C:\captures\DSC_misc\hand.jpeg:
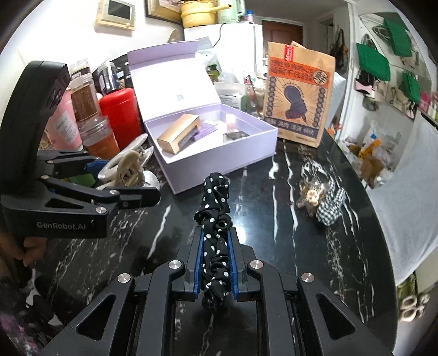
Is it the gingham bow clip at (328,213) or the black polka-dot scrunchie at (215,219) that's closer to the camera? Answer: black polka-dot scrunchie
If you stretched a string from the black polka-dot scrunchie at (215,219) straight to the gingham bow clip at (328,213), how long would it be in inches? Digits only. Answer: 6.5
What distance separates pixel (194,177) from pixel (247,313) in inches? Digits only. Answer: 8.2
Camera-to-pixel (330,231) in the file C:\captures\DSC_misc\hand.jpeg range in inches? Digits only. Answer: 7.7
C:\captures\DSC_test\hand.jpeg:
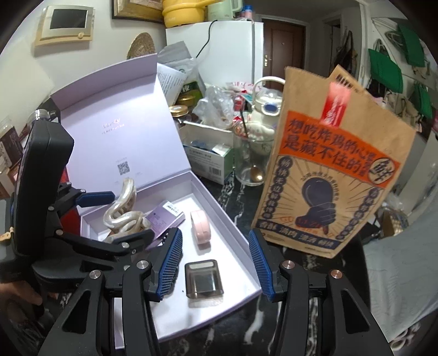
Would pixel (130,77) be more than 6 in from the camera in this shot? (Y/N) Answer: Y
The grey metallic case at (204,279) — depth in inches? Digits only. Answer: 7.1
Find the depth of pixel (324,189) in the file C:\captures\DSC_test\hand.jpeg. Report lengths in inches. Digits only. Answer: 6.1
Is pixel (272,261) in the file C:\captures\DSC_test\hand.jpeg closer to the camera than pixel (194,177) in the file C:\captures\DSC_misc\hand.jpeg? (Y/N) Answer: Y
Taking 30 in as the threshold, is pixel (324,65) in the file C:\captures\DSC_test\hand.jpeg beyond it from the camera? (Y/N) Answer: Y
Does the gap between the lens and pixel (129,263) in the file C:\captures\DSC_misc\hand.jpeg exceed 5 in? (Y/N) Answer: Y
